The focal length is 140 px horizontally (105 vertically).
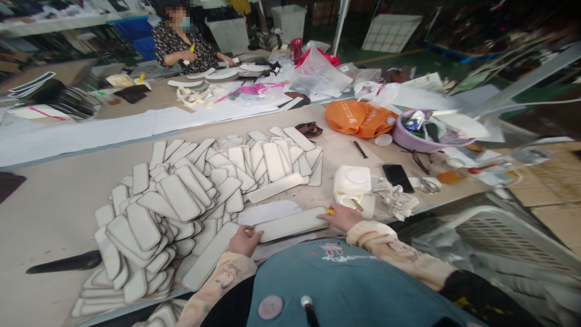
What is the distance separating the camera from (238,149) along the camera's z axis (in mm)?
630

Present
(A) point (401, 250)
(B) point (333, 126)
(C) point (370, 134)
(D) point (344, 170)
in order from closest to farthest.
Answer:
(A) point (401, 250) < (D) point (344, 170) < (C) point (370, 134) < (B) point (333, 126)

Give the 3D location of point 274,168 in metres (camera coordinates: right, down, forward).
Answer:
(-0.069, 0.032, 0.604)

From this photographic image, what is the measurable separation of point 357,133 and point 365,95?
1.329ft

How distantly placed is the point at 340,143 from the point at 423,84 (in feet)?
3.515

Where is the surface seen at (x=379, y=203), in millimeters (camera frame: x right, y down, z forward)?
(352, 211, 578)

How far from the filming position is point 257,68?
4.176 feet

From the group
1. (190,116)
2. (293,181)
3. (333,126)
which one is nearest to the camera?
(293,181)

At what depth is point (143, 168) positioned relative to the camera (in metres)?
0.673

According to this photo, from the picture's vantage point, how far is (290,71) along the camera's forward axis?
1.150m

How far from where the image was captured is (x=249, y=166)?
59.9cm

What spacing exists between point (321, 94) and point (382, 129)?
55.0 cm

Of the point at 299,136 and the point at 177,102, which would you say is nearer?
the point at 299,136

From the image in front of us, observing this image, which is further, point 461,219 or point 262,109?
point 262,109

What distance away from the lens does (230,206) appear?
1.752 feet

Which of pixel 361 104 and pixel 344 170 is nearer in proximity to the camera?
pixel 344 170

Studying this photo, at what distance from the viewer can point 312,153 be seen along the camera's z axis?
2.283 ft

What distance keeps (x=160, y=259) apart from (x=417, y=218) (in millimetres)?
1393

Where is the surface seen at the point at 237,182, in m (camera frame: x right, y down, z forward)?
(-0.213, 0.100, 0.563)

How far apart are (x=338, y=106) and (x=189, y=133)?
2.816 feet

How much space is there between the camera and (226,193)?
0.542 meters

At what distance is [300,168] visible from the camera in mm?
633

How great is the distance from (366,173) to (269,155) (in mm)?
388
